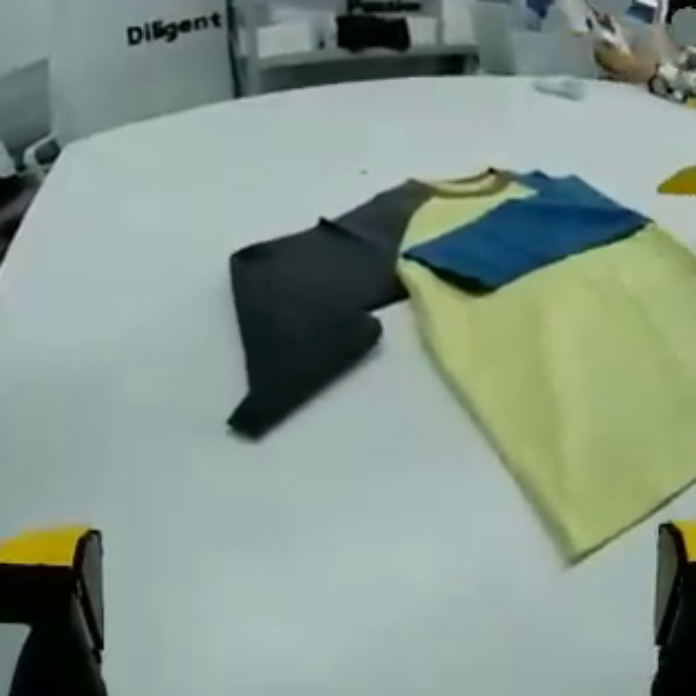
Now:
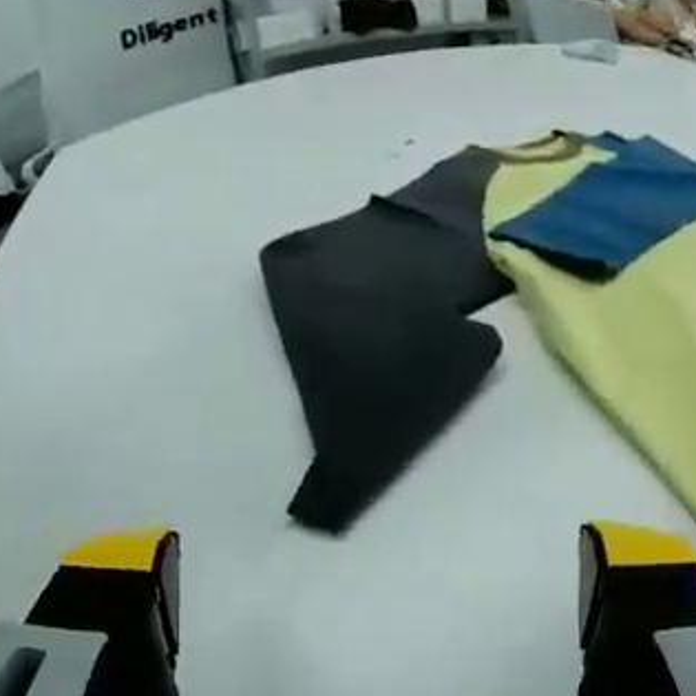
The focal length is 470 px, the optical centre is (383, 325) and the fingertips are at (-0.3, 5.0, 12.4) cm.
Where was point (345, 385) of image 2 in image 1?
[278, 364]
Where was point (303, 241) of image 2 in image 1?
[265, 251]
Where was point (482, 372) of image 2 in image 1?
[362, 353]
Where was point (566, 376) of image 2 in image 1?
[430, 363]
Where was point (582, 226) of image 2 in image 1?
[478, 251]
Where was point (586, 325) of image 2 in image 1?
[452, 326]
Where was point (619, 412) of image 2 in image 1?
[461, 389]
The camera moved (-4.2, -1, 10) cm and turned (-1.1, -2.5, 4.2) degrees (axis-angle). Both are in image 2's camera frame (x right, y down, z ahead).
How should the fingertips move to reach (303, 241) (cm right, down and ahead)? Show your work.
In image 1: (265, 251)
Lens distortion: too large to triangulate
Depth ~ 31.3 cm
Right of the camera ~ -5.5 cm
Down from the camera ~ -5.7 cm
Offset = (right, down, depth) - fingertips = (-5.5, -5.7, 31.3) - (-0.3, 5.0, 12.4) = (-5.2, -10.7, 18.9) cm
Would the fingertips close on that exact spot? no
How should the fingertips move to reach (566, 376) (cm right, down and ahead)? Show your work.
In image 1: (430, 363)
Lens distortion: too large to triangulate
Depth ~ 21.3 cm
Right of the camera ~ 8.8 cm
Down from the camera ~ 2.5 cm
Offset = (right, down, depth) - fingertips = (8.8, 2.5, 21.3) - (-0.3, 5.0, 12.4) = (9.1, -2.5, 8.9) cm
Would the fingertips close on that exact spot? no
